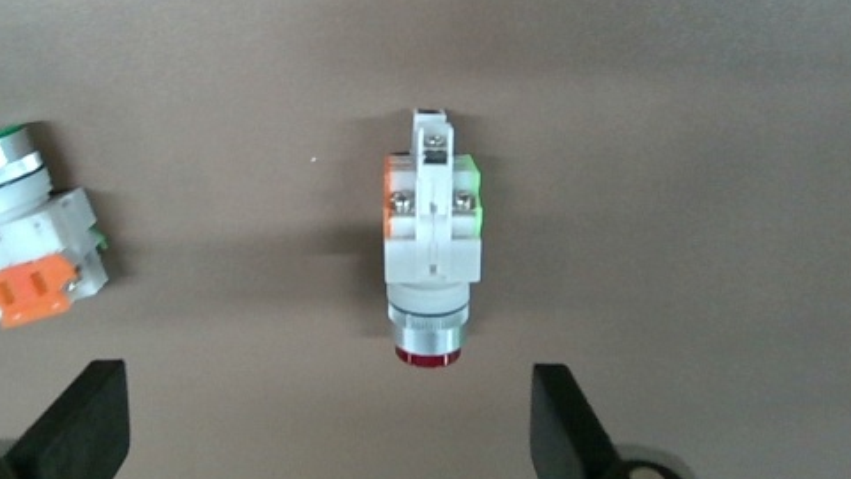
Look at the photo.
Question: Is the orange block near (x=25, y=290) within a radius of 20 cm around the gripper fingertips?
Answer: Yes.

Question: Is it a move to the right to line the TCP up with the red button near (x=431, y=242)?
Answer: Yes.

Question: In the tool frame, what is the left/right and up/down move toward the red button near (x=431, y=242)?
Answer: Right by 2.9 cm / up by 2.7 cm.

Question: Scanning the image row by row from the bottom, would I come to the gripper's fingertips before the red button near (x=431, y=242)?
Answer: Yes.

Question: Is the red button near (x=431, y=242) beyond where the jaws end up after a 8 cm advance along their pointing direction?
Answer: No.

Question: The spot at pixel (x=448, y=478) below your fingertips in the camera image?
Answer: Yes.

